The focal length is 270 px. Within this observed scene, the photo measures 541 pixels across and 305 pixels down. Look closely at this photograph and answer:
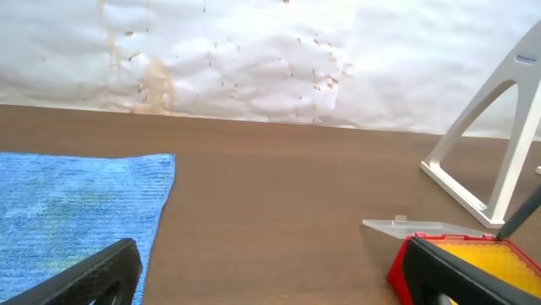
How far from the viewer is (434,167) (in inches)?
19.97

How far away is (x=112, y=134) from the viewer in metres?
0.486

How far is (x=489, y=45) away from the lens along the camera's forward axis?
61.5cm

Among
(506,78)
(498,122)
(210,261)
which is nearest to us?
(210,261)

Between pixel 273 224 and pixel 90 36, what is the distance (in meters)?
0.479

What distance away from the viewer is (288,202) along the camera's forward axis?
1.275 ft

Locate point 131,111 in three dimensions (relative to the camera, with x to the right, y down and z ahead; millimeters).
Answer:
(-280, -88, 575)

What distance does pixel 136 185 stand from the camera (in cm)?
36.9

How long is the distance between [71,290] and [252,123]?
54.7cm

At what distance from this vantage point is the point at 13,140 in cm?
42.9

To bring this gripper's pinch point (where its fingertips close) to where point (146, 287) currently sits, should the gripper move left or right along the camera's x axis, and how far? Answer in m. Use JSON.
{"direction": "left", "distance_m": 0.109}

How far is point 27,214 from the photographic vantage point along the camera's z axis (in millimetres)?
302

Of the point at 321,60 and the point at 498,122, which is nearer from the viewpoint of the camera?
the point at 321,60

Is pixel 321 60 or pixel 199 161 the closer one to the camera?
pixel 199 161

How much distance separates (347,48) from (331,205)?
1.163 feet

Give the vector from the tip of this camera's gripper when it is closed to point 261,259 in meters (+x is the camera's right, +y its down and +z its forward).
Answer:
(-0.003, 0.079, 0.201)

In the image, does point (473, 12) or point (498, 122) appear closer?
point (473, 12)

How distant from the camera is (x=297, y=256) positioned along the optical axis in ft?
1.007

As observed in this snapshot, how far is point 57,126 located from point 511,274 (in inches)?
25.92

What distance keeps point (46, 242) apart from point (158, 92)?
0.361m

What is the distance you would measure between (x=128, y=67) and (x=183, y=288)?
1.476 feet

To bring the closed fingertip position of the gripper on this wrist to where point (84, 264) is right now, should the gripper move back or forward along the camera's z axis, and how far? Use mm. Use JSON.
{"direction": "back", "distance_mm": 19}

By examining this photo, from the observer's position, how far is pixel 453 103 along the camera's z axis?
0.672m

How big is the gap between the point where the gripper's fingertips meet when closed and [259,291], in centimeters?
19.4

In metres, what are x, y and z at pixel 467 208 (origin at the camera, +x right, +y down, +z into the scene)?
(0.315, 0.085, 0.421)

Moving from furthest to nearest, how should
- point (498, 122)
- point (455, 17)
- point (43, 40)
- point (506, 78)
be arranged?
point (498, 122), point (455, 17), point (43, 40), point (506, 78)

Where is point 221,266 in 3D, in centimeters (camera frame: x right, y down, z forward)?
(-4.4, 11.6, 28.3)
